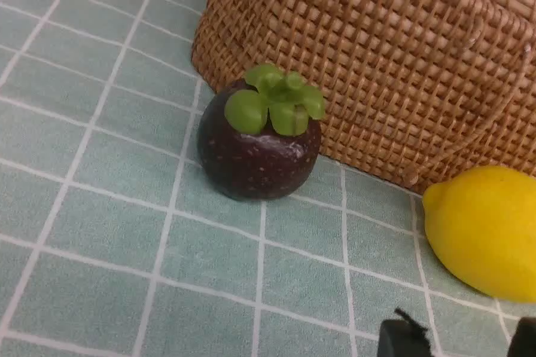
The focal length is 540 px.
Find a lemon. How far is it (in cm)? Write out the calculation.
Position in the image: (508, 234)
Edge pixels: (506, 168), (506, 300)
Apparent size = 300 - 168 = 132 px
Real size ≈ 7.1 cm
Depth = focal length * real size / apparent size = 540 * 7.1 / 132 = 29.0 cm
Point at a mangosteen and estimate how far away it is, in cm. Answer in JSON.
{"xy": [260, 140], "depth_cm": 25.1}
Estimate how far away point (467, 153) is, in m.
0.307
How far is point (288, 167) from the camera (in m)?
0.261
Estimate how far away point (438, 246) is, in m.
0.300
